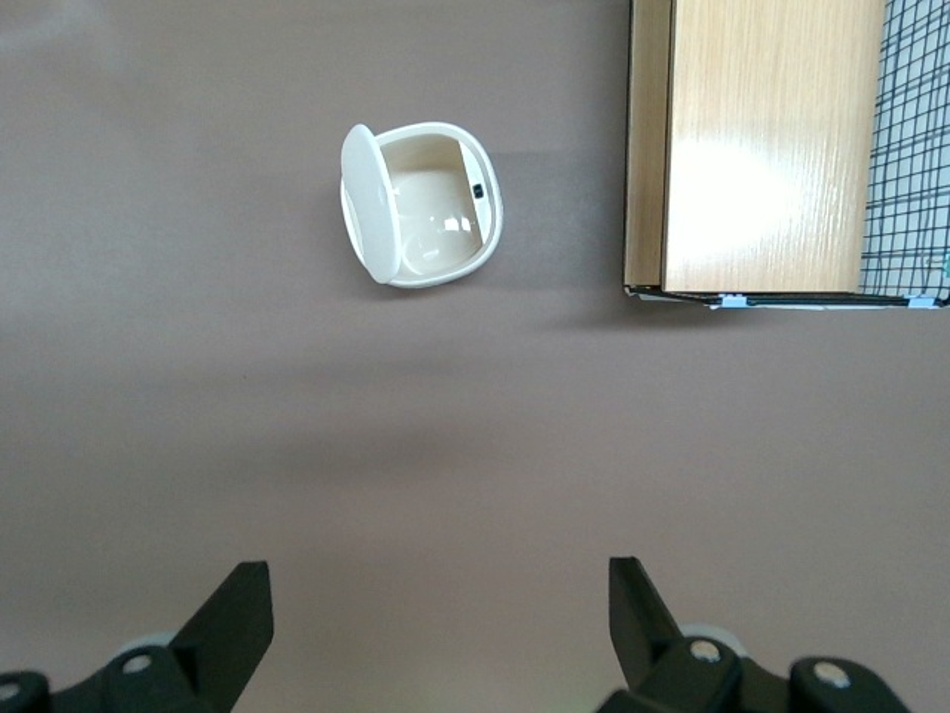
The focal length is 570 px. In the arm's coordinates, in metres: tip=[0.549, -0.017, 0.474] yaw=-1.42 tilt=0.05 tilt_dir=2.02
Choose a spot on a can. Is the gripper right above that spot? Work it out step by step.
Can: at (434, 208)
Going straight down, the gripper lands at: (493, 344)
Gap right in the picture ≈ -0.054 m
Gap up in the picture ≈ 0.140 m
Picture right, in the arm's axes = (cos(yaw), sin(yaw)) = (cos(-1.42), sin(-1.42)) = (0.150, -0.989)
Picture up, in the arm's axes = (-sin(yaw), cos(yaw)) = (0.989, 0.150)
Move = gap right × picture right + gap up × picture up = -0.054 × (0.150, -0.989) + 0.140 × (0.989, 0.150) = (0.130, 0.074) m
Target = tip + move = (0.549, -0.017) + (0.130, 0.074) = (0.679, 0.057) m
Distance to move = √(0.130² + 0.074²) = 0.150 m
Lined up (within 0.02 m)? 0.150 ≥ 0.02, so no
